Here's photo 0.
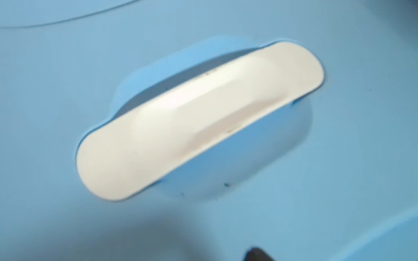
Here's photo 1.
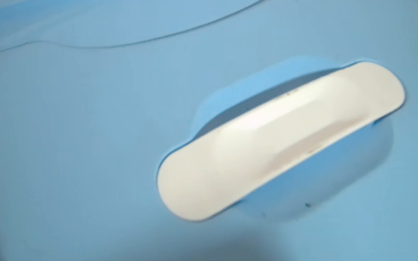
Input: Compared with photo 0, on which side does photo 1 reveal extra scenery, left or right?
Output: left
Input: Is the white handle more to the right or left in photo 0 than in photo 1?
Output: left
